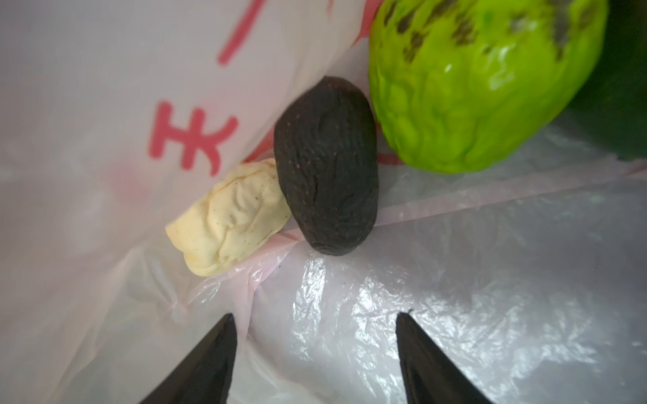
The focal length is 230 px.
Prompt: To put the green bumpy fruit at (x=479, y=68) at the image centre by sliding the object itself, should it move right or left?
Response: left

Prompt: In the camera image, the green bumpy fruit at (x=479, y=68) is present on which side of the black fruit at (x=324, y=131): right or left?
Response: right

Prompt: With depth measured from the camera, does `depth(the green bumpy fruit at (x=479, y=68)) > depth(the black fruit at (x=324, y=131))` hold?
Response: no

